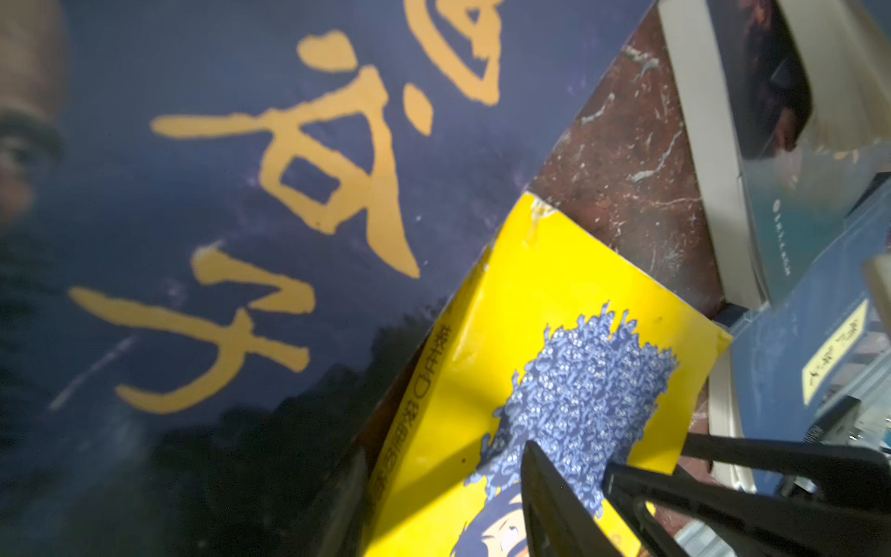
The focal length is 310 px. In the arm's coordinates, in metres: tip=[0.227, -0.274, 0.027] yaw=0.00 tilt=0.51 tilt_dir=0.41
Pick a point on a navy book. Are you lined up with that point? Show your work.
Navy book: pixel (457, 169)
Where the gripper would land: (445, 453)
Gap right in the image ~ 0.000 m
Gap up in the image ~ 0.077 m
Image right, in the arm's axes = (cos(yaw), sin(yaw)) = (cos(0.00), sin(0.00)) = (1.000, 0.000)
Image up, in the arm's axes = (-sin(yaw), cos(yaw)) = (0.000, 1.000)
Move = gap right * image right + gap up * image up = 0.000 * (1.000, 0.000) + 0.077 * (0.000, 1.000) = (0.000, 0.077) m
New position = tip + move = (0.227, -0.274) + (0.000, 0.077) = (0.227, -0.197) m
Length of the move = sqrt(0.000**2 + 0.077**2) = 0.077 m
Lined up (within 0.02 m)? 0.077 >= 0.02, so no
